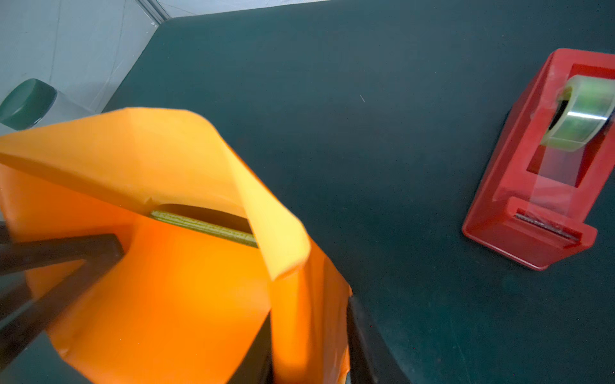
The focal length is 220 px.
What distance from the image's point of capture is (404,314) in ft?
0.632

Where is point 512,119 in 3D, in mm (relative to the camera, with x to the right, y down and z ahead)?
(180, -56, 198)

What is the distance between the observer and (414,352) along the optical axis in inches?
7.13

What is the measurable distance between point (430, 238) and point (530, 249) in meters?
0.070

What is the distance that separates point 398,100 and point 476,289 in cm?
21.2

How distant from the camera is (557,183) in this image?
0.479ft

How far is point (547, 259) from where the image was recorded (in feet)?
0.509

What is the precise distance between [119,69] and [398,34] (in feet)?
2.099

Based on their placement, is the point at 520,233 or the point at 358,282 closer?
the point at 520,233

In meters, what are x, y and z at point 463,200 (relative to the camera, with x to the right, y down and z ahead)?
(0.146, 0.014, 0.214)

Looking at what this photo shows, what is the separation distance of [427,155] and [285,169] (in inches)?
6.75

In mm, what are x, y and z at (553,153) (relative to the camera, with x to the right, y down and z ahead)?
(171, -21, 154)

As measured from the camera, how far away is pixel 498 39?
0.271m

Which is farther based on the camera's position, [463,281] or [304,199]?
[304,199]

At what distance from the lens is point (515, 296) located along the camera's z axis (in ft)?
0.579

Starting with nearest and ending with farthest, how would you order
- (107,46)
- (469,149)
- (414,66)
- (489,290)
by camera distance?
(489,290) → (469,149) → (414,66) → (107,46)

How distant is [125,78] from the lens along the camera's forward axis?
51.9 centimetres

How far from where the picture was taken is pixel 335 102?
306 millimetres

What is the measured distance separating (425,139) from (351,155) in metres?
0.085

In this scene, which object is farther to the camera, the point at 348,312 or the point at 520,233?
the point at 520,233

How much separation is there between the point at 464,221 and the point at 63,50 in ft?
2.505

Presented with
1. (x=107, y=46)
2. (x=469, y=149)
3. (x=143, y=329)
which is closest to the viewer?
(x=143, y=329)

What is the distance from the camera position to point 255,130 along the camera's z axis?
0.329 metres
